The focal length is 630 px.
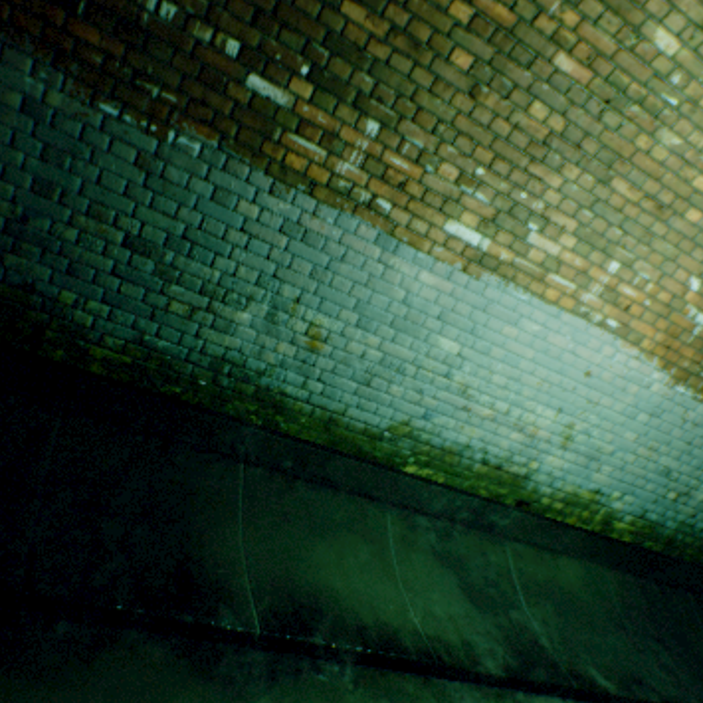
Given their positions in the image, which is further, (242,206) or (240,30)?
(242,206)

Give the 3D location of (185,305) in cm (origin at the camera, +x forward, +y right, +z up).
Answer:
(404, -108, 28)

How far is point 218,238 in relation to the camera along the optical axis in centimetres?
397

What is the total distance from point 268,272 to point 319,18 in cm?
143

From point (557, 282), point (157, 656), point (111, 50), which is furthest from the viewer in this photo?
point (557, 282)

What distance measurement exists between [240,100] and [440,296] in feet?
6.12

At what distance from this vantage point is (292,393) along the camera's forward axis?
14.8ft

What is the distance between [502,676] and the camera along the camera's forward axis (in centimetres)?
409

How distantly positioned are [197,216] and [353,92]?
46.1 inches

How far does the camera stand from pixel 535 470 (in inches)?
219

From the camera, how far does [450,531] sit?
16.8 ft

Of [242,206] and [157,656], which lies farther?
[242,206]

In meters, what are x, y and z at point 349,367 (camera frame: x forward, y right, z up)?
(4.60, -0.03, -0.13)

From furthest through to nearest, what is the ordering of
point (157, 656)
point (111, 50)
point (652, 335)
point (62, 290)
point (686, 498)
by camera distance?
1. point (686, 498)
2. point (652, 335)
3. point (62, 290)
4. point (111, 50)
5. point (157, 656)

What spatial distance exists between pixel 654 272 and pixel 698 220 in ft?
1.43

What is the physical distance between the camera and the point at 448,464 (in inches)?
205

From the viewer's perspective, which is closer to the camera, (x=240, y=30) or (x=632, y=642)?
(x=240, y=30)

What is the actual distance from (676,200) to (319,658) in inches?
156

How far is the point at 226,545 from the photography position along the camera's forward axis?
380cm

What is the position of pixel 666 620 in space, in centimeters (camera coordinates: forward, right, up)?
(605, 296, -257)

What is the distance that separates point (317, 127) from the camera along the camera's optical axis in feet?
12.9

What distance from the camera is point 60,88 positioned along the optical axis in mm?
3417

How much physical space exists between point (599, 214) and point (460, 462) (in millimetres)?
2101
